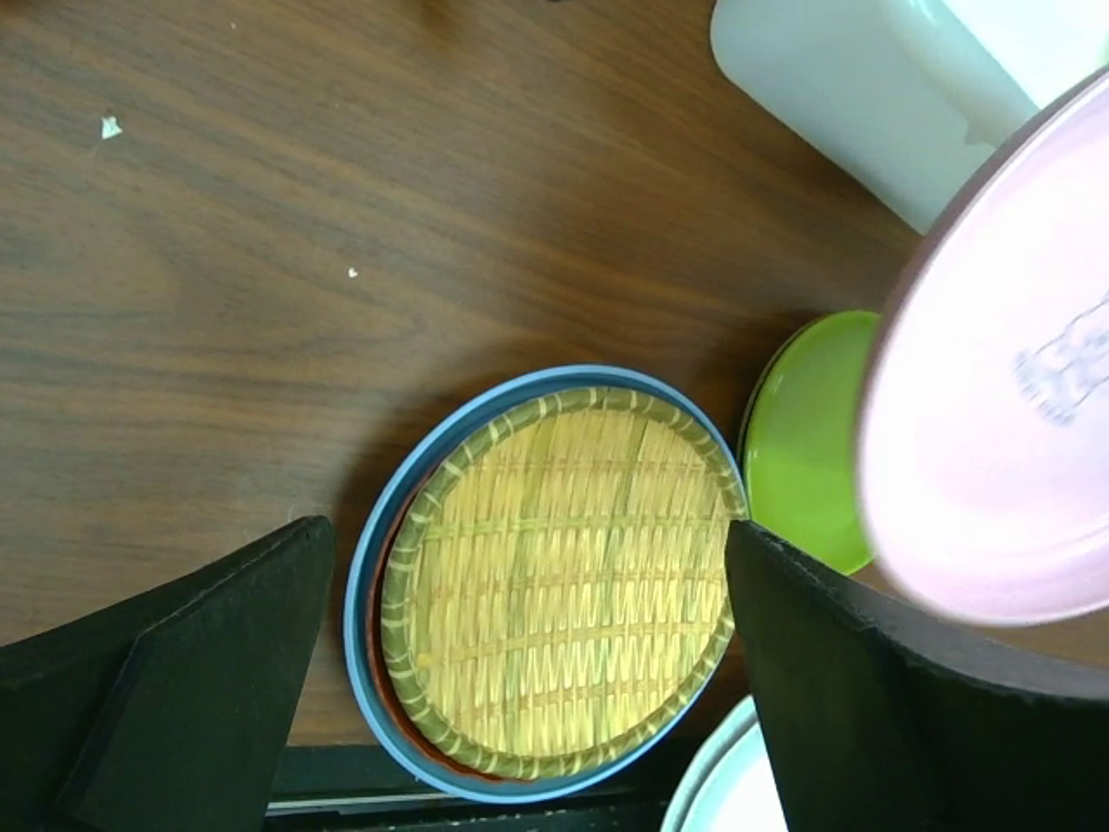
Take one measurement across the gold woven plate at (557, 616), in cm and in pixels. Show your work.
Physical span ≈ 17.3 cm
Edges: (539, 777), (580, 389)
Span in the image = sqrt((580 - 539)^2 + (777 - 389)^2) = 390 px
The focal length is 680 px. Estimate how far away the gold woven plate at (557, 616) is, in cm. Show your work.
Depth = focal length * physical span / span in the image = 680 * 17.3 / 390 = 30.2 cm
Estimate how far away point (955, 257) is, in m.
0.171
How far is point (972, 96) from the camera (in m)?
0.230
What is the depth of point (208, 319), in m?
0.239
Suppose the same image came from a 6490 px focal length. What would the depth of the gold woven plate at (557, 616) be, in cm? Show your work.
Depth = focal length * physical span / span in the image = 6490 * 17.3 / 390 = 287.9 cm
